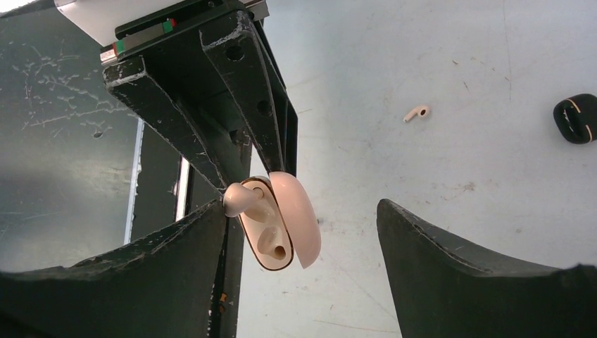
**Find the distance between the spot at pixel column 331, row 139 and the camera. [centimeters] Leave out the unit.**
37.9

**Depth-wise, which is further back, the spot at pixel column 322, row 205 or the spot at pixel column 265, row 94?**
spot at pixel column 322, row 205

**closest to cam between the spot at pixel column 412, row 200 and the spot at pixel column 195, row 91?**
spot at pixel column 195, row 91

**What's the camera depth reading for the spot at pixel column 248, row 79? [centimeters] Leave out the unit.**
13.9

**The spot at pixel column 258, row 256 — depth? [centimeters] Leave out the unit.**
16.4

